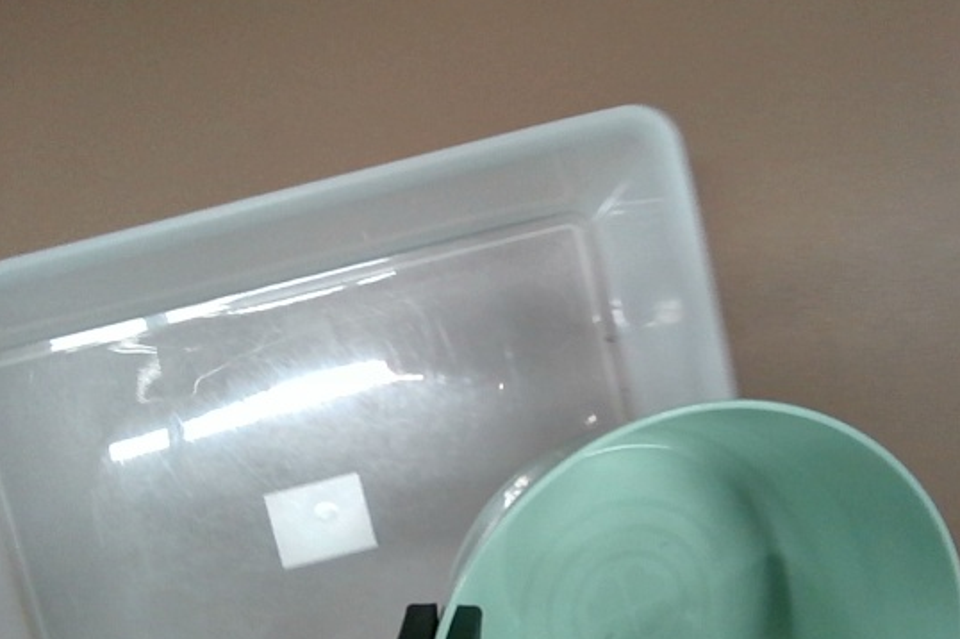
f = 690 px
**Question:** the white label how wide
**Answer:** 45 mm

**Question:** Find the distance between the white label and the camera.
**Answer:** 322 mm

